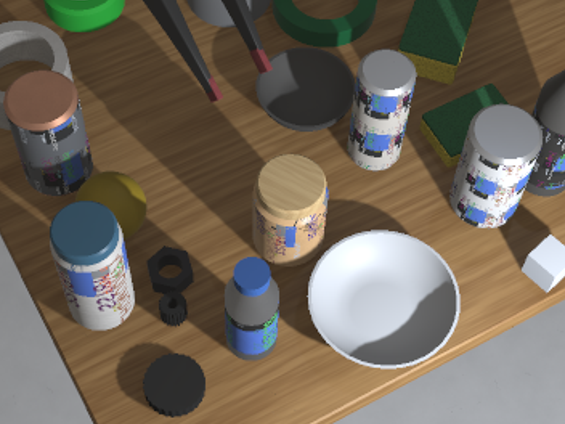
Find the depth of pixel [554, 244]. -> 106.8 centimeters
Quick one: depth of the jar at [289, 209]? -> 99.8 centimeters
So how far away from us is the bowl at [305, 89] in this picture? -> 118.3 centimeters
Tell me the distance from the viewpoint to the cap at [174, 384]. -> 100.8 centimeters
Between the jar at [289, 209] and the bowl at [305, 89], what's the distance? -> 22.4 centimeters
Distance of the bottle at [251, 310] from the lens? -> 95.3 centimeters
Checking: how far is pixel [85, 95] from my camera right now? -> 117.7 centimeters
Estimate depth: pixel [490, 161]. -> 101.1 centimeters
